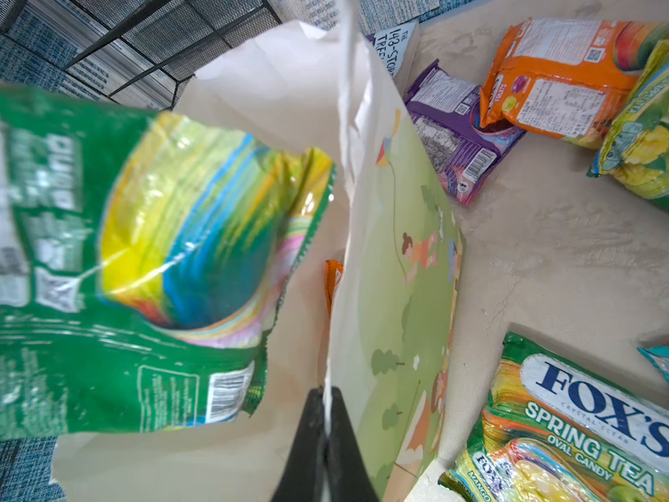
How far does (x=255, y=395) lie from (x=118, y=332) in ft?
0.190

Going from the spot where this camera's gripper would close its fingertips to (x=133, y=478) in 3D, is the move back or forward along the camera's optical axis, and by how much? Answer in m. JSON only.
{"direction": "forward", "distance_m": 0.046}

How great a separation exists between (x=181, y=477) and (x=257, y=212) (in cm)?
16.4

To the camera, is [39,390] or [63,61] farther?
[63,61]

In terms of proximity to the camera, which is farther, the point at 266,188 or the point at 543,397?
the point at 543,397

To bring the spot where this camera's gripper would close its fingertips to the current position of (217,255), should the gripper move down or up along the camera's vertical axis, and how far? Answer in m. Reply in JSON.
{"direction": "up", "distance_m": 0.048}

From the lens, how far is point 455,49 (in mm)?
393

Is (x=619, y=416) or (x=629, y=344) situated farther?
(x=629, y=344)

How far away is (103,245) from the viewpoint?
0.232ft

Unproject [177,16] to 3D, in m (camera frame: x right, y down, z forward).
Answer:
(-0.290, -0.404, 0.502)

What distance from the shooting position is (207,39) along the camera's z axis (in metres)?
0.521

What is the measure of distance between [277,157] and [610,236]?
0.318 meters

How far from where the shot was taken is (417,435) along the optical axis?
203 millimetres

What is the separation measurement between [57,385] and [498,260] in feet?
1.097

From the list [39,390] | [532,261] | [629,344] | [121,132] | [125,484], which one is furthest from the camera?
[532,261]

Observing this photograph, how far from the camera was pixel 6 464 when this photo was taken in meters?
0.478

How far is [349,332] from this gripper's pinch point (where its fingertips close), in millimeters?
25

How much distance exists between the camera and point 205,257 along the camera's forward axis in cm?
7.6

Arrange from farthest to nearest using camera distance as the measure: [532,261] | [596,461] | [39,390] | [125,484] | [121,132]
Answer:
[532,261] → [596,461] → [125,484] → [39,390] → [121,132]

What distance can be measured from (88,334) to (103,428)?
0.149ft

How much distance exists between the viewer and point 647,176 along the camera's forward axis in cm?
22.9

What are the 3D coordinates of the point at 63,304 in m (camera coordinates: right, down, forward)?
(-0.076, 0.014, 0.076)

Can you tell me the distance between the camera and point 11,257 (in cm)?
6.6

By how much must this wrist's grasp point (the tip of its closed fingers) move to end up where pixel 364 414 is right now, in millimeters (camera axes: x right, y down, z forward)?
(18, 17, 30)

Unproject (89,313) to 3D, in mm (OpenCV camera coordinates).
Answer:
(-71, 17, 79)

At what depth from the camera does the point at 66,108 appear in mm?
56

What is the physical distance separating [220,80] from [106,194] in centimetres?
10.6
